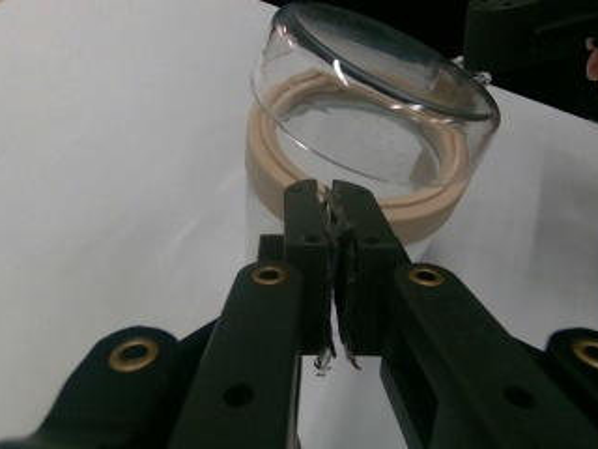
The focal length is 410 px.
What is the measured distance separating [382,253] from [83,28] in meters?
0.36

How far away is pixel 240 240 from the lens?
0.22 metres

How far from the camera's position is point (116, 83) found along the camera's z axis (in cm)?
29.4

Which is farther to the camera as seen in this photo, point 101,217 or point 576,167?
point 576,167

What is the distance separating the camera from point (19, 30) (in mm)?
322

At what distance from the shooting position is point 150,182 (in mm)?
240

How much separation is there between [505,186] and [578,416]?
0.25 m

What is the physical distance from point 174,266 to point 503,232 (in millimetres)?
192

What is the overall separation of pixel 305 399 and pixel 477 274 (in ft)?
0.39

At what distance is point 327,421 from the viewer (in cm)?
17.1

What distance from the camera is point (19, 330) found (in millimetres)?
180

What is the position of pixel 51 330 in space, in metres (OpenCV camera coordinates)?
(-0.112, 0.048, 0.181)

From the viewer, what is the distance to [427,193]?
12.7cm

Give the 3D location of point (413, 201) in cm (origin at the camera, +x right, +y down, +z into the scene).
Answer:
(3.5, -0.7, 12.4)

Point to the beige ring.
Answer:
(275, 169)

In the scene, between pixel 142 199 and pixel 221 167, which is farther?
pixel 221 167

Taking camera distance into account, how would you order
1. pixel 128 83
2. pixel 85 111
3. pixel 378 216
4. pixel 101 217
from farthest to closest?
pixel 128 83, pixel 85 111, pixel 101 217, pixel 378 216

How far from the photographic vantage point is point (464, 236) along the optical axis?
0.24 m
